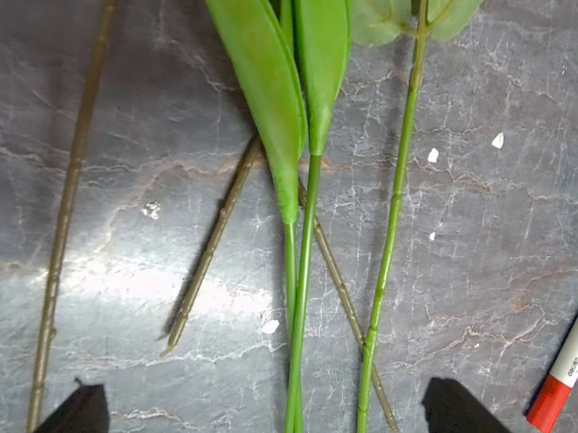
Operator: Which side of centre would the rose stem seen at (388,253) appear on in a copy of this photo wrongly mirrored left-to-right twice, left or right?
Options: right | left
Robot: right
Operator: If the picture were mirrored vertically, on which side of the tulip stems seen at (297,347) would the rose stem seen at (388,253) show up, left or right?
Options: right | left
Robot: right
Operator: If a gradient fades the image to black at its top edge, which of the rose stem seen at (388,253) or the tulip stems seen at (297,347) would be dimmed more?
Options: the rose stem | the tulip stems
Robot: the rose stem
